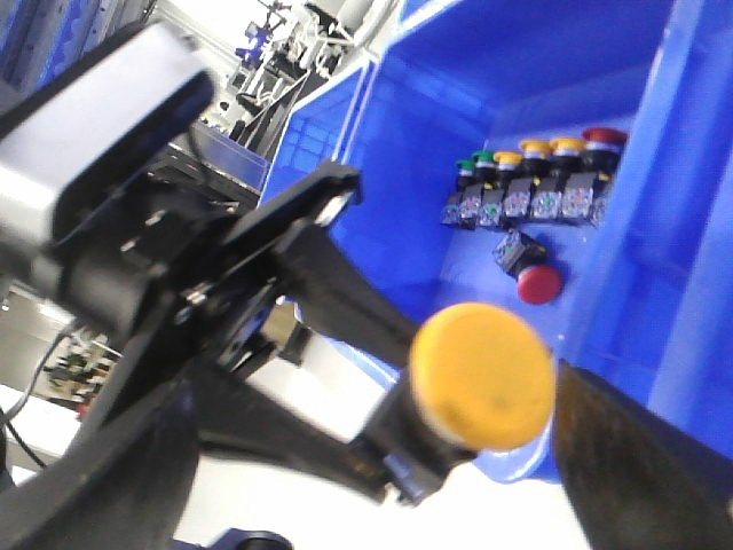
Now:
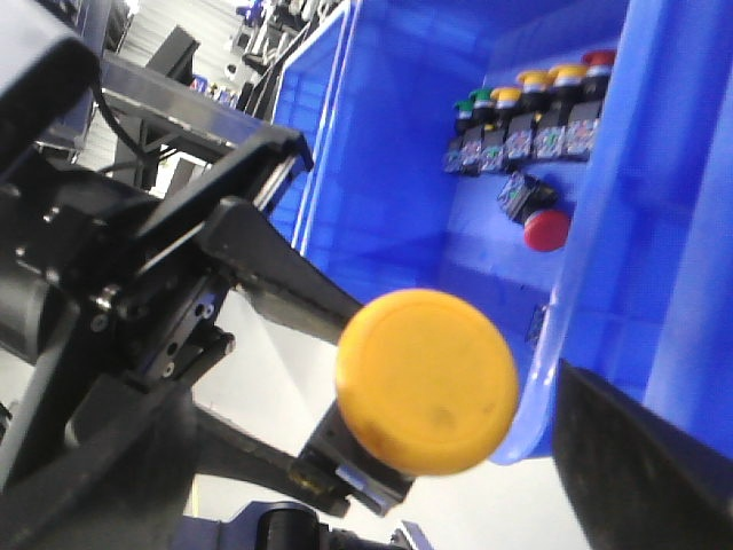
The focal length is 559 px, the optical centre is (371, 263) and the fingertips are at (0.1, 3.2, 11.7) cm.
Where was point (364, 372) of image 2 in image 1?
[440, 362]
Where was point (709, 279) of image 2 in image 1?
[703, 323]
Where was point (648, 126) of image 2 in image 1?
[655, 194]
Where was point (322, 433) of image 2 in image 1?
[378, 423]
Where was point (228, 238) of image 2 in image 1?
[298, 252]
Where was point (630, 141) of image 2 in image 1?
[637, 206]
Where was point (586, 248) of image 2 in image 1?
[595, 292]
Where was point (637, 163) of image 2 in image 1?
[641, 225]
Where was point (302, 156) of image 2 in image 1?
[357, 190]
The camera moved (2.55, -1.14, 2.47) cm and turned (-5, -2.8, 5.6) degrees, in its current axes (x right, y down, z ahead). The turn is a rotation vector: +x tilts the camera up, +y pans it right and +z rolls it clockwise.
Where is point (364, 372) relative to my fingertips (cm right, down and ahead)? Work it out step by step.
Same point in image 1: (440, 362)
Lens distortion: small
Without the rotation = (440, 362) rotated by (5, 2.8, -5.6) degrees = (474, 304)
Disparity in x = 474 - 364 = 110 px
Pixels from centre = 474 - 371 = 103 px
Depth = (focal length * move right - pixels from centre * move ahead) / disparity = (559 * 2.55 - 103 * 2.47) / 110 = (1425.45 - 254.41) / 110 = 1171.04 / 110 = 10.6 cm
Right of the camera = (x - centre x) * depth / focal length = (364 - 371) * 10.6 / 559 = -0.1 cm
Down from the camera = (y - centre y) * depth / focal length = (372 - 263) * 10.6 / 559 = 2.1 cm
Offset = (right, down, depth) - fingertips = (-0.1, 2.1, 10.6) - (0.1, 3.2, 11.7) = (-0.2, -1.1, -1.1) cm
If I closed now, would that point be between the fingertips? maybe
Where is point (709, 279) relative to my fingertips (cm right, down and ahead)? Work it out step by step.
Same point in image 1: (703, 323)
Lens distortion: small
Without the rotation = (703, 323) rotated by (5, 2.8, -5.6) degrees = (742, 240)
Disparity in y = 240 - 279 = -39 px
Pixels from centre = 240 - 263 = -23 px
Depth = (focal length * move down - pixels from centre * move ahead) / disparity = (559 * (-1.14) - (-23) * 2.47) / (-39) = (-637.26 - (-56.81)) / (-39) = -580.45 / (-39) = 14.9 cm
Right of the camera = (x - centre x) * depth / focal length = (709 - 371) * 14.9 / 559 = 9.0 cm
Down from the camera = (y - centre y) * depth / focal length = (279 - 263) * 14.9 / 559 = 0.4 cm
Offset = (right, down, depth) - fingertips = (9.0, 0.4, 14.9) - (0.1, 3.2, 11.7) = (8.9, -2.8, 3.2) cm
If I closed now, would that point be between the fingertips? no
